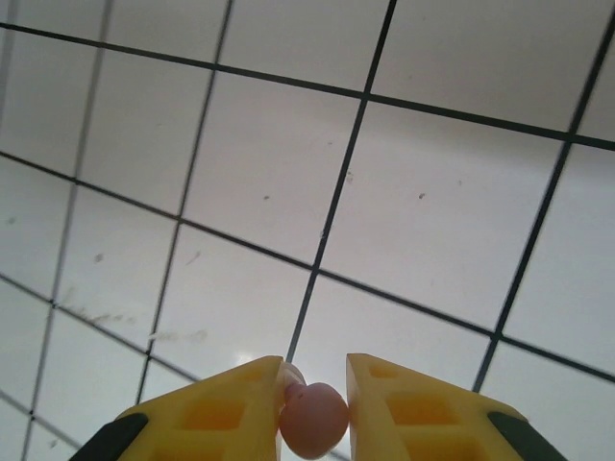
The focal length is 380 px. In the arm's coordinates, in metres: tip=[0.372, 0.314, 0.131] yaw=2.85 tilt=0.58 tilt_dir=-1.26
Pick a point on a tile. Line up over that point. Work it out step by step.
Tile: at (274, 143)
Spot straight below the gripper: (315, 374)
Gap right in the image: about -0.066 m
Gap up in the image: about 0.090 m
Image right, in the arm's axes = (cos(yaw), sin(yaw)) = (cos(2.85), sin(2.85)) = (-0.958, 0.287)
Image up, in the arm's axes = (-sin(yaw), cos(yaw)) = (-0.287, -0.958)
Move = gap right * image right + gap up * image up = -0.066 * (-0.958, 0.287) + 0.090 * (-0.287, -0.958) = (0.037, -0.105) m
Target = tip + move = (0.372, 0.314) + (0.037, -0.105) = (0.409, 0.209) m
Distance to move = sqrt(0.037^2 + (-0.105)^2) = 0.111 m
Already lined up (within 0.02 m)? 0.111 >= 0.02, so no
